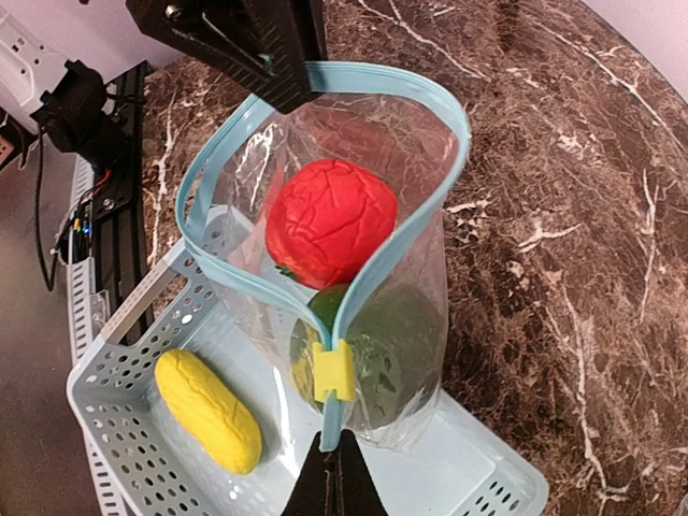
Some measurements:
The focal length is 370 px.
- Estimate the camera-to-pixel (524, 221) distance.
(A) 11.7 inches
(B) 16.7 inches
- A
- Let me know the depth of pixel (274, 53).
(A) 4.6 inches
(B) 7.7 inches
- A
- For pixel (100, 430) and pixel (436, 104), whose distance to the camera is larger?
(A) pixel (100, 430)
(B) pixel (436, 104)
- A
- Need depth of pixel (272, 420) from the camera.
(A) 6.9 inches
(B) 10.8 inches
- B
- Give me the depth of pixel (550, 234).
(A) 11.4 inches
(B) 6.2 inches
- A
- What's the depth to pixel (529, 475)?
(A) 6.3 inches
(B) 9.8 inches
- A
